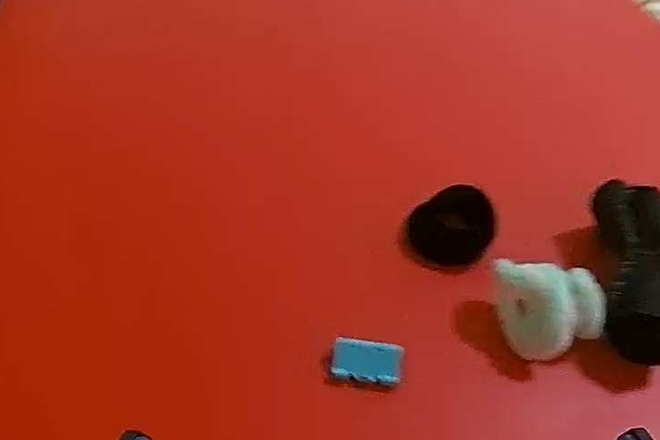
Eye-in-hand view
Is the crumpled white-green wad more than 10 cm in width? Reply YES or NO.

NO

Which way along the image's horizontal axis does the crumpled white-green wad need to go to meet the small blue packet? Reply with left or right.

left

